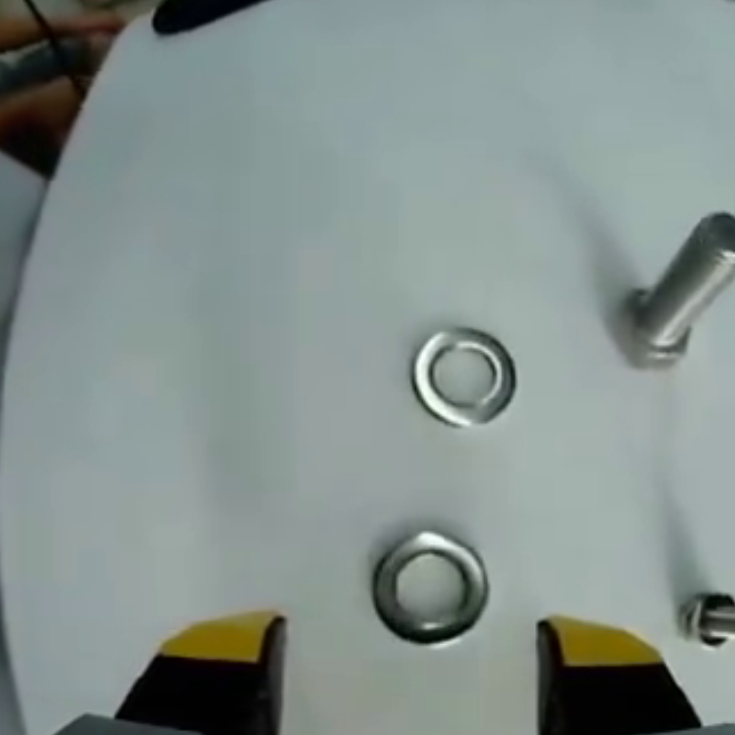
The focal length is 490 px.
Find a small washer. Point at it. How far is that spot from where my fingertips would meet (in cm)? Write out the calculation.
Where the fingertips would meet: pixel (405, 633), depth ≈ 12.5 cm
Small washer: pixel (449, 342), depth ≈ 16.9 cm
Ahead = object depth − fingertip depth = 16.9 − 12.5 = 4.4 cm
Right of the fingertips ≈ 1.7 cm
Down from the fingertips ≈ -8.6 cm
Total distance = √(ahead² + right² + down²) = √(4.4² + 1.7² + (-8.6)²) = 9.8 cm
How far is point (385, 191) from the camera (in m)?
0.195
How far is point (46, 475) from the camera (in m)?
0.159
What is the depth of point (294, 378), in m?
0.167
